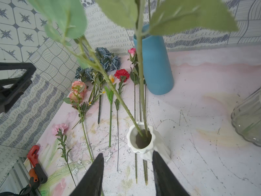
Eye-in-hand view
distance gripper fingertips→the white vase at (161, 147)? In meters, please. -> Right now, the white vase at (161, 147) is 0.136m from the gripper tips.
